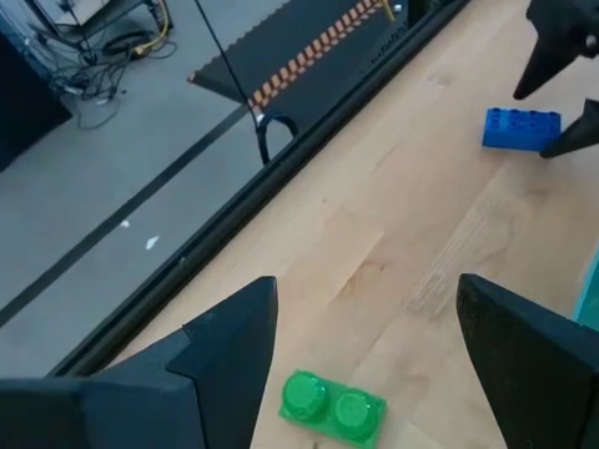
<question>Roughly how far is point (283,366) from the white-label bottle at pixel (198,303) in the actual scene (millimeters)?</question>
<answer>I don't see the white-label bottle anywhere in the frame.</answer>
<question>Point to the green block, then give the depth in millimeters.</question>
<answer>(332,405), 245 mm</answer>
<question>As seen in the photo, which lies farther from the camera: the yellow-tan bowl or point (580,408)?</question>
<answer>I can't spot any yellow-tan bowl.</answer>
